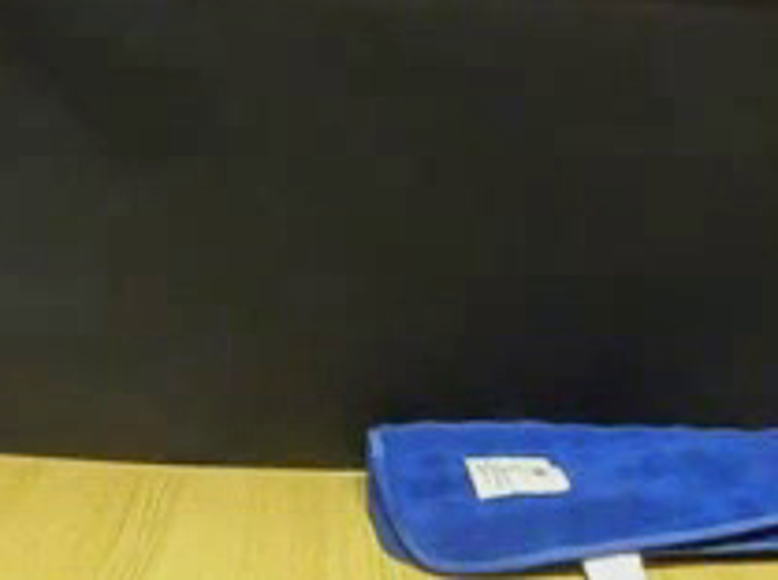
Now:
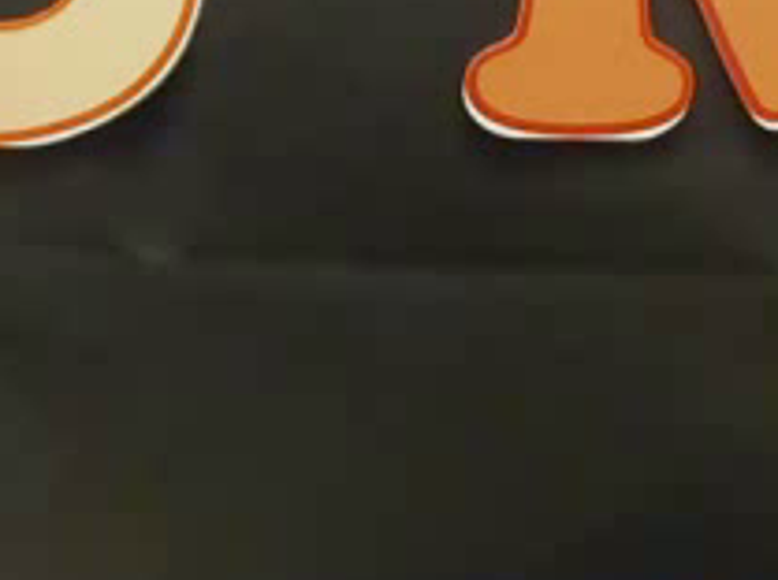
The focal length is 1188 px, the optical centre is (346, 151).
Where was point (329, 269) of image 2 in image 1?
out of view
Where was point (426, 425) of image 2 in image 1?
[483, 150]
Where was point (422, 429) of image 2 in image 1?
[479, 154]
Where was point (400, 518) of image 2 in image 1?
[456, 243]
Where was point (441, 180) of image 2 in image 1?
out of view
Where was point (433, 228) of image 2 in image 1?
out of view
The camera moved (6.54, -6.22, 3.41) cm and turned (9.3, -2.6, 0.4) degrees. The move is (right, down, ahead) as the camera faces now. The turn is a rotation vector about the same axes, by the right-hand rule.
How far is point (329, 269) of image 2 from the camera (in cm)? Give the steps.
Match in image 1: out of view, so can't triangulate
Depth ~ 63.8 cm
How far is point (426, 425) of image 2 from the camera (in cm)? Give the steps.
Match in image 1: (483, 150)
Lens distortion: too large to triangulate
Depth ~ 63.2 cm
